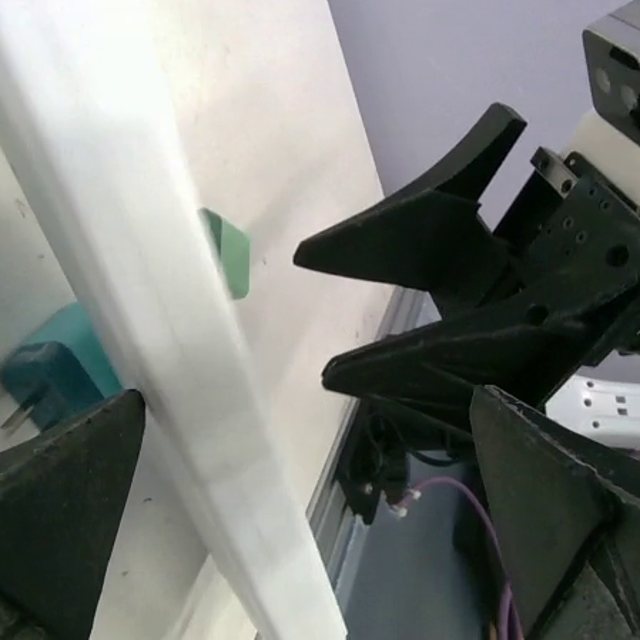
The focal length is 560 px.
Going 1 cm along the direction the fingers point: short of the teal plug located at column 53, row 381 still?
yes
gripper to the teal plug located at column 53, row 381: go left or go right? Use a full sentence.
Compared with the jaws, the teal plug located at column 53, row 381 is off to the left.
